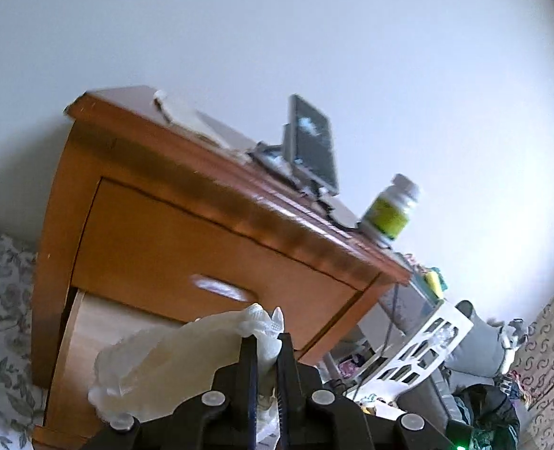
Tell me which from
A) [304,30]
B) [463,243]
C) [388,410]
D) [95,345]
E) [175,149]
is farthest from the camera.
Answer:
[463,243]

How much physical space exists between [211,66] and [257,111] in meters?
0.147

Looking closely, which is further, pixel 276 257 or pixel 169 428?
pixel 276 257

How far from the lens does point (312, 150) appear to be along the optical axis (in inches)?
14.00

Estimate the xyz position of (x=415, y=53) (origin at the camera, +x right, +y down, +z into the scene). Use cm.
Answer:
(38.0, -48.8, 63.8)

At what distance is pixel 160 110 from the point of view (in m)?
0.290

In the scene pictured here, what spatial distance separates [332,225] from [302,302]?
0.141m

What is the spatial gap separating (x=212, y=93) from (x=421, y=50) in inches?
22.91

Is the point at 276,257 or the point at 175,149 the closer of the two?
the point at 175,149

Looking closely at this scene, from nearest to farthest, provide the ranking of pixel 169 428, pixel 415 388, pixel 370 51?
pixel 169 428 < pixel 370 51 < pixel 415 388

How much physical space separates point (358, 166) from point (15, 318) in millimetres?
906

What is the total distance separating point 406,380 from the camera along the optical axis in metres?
0.927

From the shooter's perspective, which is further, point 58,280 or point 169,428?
point 58,280

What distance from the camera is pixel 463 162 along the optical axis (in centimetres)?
86.4

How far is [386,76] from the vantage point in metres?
0.657

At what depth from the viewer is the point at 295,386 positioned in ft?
0.259

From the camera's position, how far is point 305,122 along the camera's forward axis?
1.252 feet

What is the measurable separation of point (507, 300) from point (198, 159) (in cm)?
230.8

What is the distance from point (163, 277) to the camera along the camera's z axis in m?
0.320

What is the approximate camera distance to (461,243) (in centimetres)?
106.6

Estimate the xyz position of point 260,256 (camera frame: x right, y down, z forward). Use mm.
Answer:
(-20, 37, 345)

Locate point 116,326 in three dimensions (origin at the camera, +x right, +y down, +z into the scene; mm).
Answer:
(-253, 154, 388)

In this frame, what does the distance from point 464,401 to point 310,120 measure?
1.305 meters
